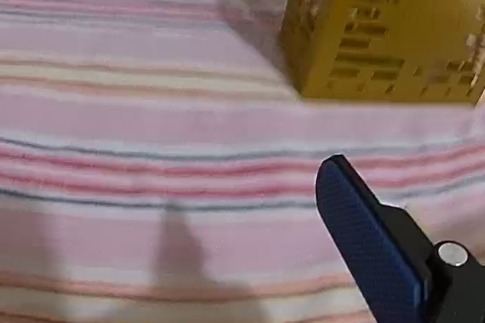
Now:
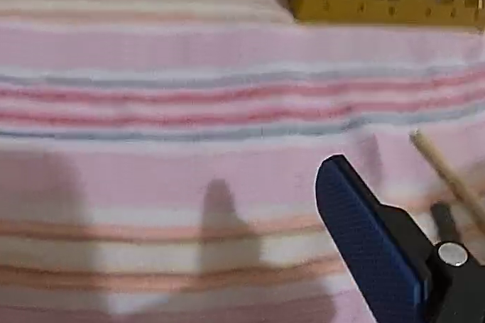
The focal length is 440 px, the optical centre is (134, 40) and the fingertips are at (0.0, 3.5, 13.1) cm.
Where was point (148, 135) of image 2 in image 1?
[159, 204]
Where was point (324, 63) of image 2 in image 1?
[324, 142]
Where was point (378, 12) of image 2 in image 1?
[376, 91]
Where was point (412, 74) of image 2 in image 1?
[405, 151]
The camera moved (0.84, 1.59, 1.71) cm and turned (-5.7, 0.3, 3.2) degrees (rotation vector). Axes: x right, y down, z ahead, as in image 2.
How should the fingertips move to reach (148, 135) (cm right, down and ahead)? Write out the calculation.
Same point in image 1: (159, 204)
Lens distortion: too large to triangulate
Depth by eye ≈ 17.8 cm
Right of the camera = (x - centre x) × depth / focal length = (148 - 134) × 17.8 / 440 = 0.6 cm
Down from the camera = (y - centre y) × depth / focal length = (135 - 40) × 17.8 / 440 = 3.8 cm
From the fingertips = (right, down, depth) - fingertips = (0.6, 3.8, 17.8) - (0.0, 3.5, 13.1) = (0.6, 0.3, 4.7) cm
Would closing now pinch that exact spot? no
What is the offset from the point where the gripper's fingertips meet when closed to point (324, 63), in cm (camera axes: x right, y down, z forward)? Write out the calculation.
Same point in image 1: (324, 142)
Lens distortion: too large to triangulate
Depth by eye ≈ 21.0 cm
Right of the camera ≈ 9.8 cm
Down from the camera ≈ 1.2 cm
From the fingertips = (right, down, depth) - fingertips = (9.8, 1.2, 21.0) - (0.0, 3.5, 13.1) = (9.8, -2.3, 7.9) cm
Would closing now pinch that exact spot? no
